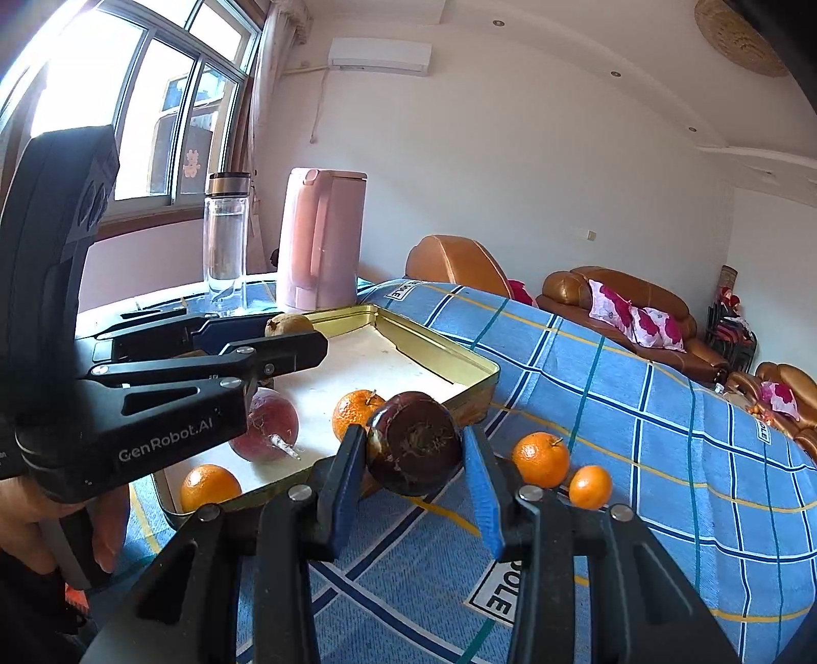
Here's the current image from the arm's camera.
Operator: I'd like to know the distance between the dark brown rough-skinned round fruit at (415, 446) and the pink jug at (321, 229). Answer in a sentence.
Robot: I'd say 36.0 cm.
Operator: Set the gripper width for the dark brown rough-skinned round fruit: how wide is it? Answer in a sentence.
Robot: It measures about 3.8 cm.
